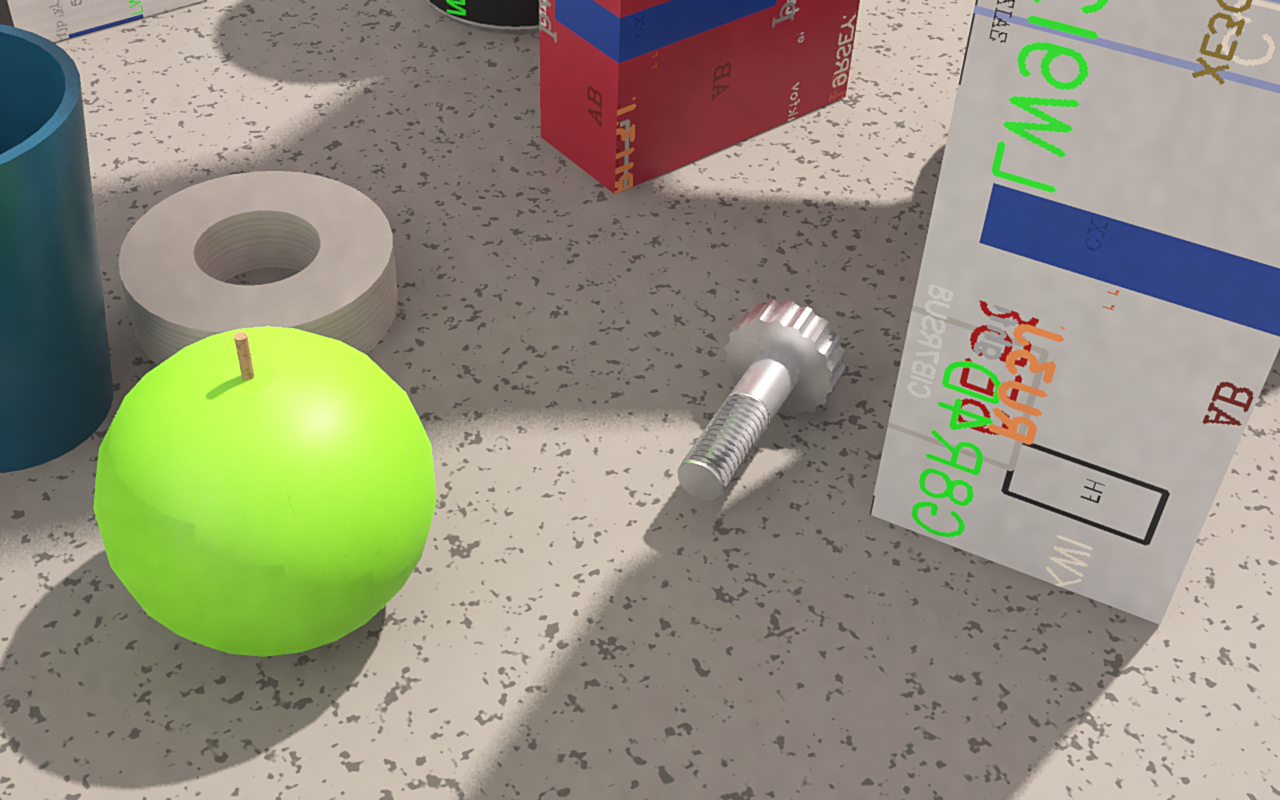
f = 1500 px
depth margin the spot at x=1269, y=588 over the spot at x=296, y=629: 51 mm.
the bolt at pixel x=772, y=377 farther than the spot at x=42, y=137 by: 55 mm.
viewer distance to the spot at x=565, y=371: 384 mm.
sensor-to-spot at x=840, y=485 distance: 358 mm.
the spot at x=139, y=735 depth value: 300 mm.
